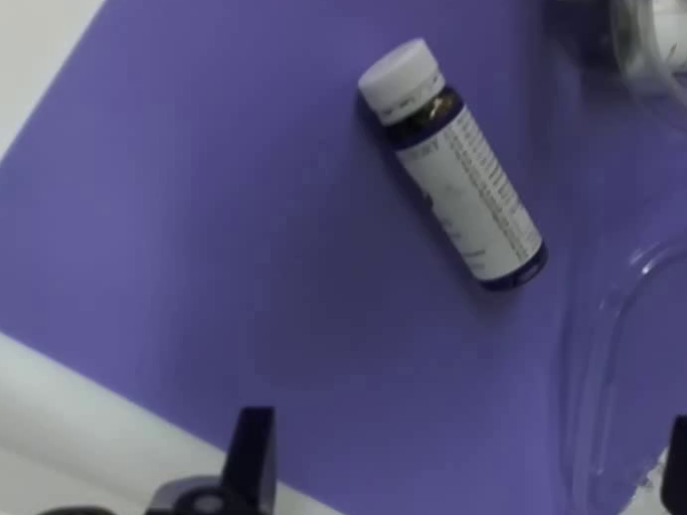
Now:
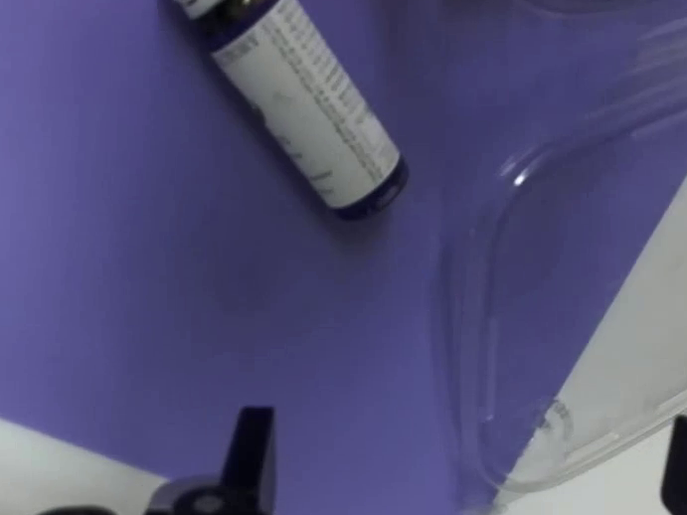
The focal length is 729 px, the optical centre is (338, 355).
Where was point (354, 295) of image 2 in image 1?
[487, 354]
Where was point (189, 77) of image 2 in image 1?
[375, 168]
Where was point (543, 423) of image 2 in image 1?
[645, 482]
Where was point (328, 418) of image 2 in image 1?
[455, 459]
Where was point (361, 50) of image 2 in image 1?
[512, 150]
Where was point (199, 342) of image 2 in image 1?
[357, 383]
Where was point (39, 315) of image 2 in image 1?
[237, 351]
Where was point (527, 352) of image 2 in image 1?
[634, 416]
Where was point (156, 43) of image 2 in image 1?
[353, 141]
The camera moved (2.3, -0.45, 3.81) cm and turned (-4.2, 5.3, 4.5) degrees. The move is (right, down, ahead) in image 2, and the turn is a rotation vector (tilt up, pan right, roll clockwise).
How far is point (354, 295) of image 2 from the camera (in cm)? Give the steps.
Same point in image 1: (487, 354)
Lens distortion: small
Corrected for the turn = (487, 354) rotated by (4.2, -5.3, -4.5) degrees = (416, 292)
Parallax in x = 416 - 354 = 62 px
Pixels from centre = 416 - 338 = 78 px
Depth = (focal length · move right - pixels from centre · move ahead) / parallax = (729 · 2.3 - 78 · 3.81) / 62 = (1676.7 - 297.18) / 62 = 1379.52 / 62 = 22.3 cm
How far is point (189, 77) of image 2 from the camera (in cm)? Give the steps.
Same point in image 1: (375, 168)
Lens distortion: small
Corrected for the turn = (375, 168) rotated by (4.2, -5.3, -4.5) degrees = (290, 110)
Parallax in x = 290 - 189 = 101 px
Pixels from centre = 290 - 338 = -48 px
Depth = (focal length · move right - pixels from centre · move ahead) / parallax = (729 · 2.3 - (-48) · 3.81) / 101 = (1676.7 - (-182.88)) / 101 = 1859.58 / 101 = 18.4 cm
